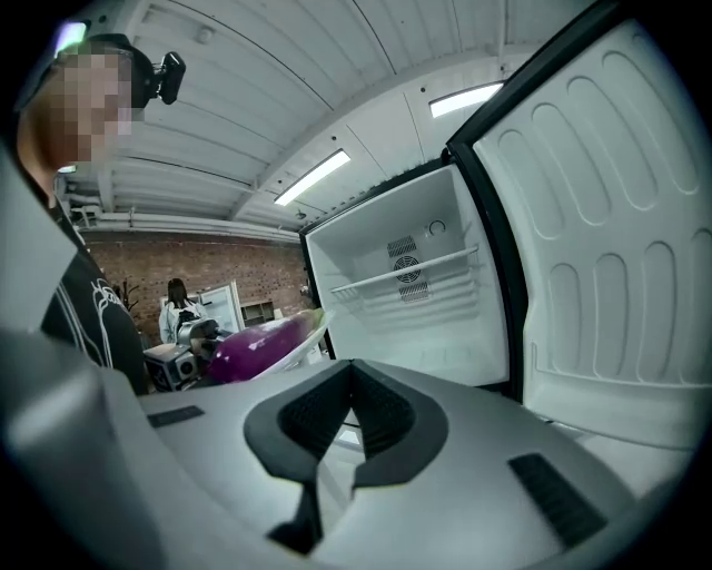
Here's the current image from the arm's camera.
what is distance of the surface at (478, 379) to the camera
Round it. -> roughly 27 cm
how far apart the surface at (364, 244) and the surface at (329, 258)
Round it. -> roughly 14 cm
What's the distance from my viewpoint to the surface at (329, 258)? Round it. -> roughly 49 cm
Estimate the real-world distance between the surface at (274, 316) and the surface at (422, 213). Round it. -> roughly 306 cm
Work out whether the surface at (244, 150) or the surface at (422, 213) is the more distant one. -> the surface at (244, 150)
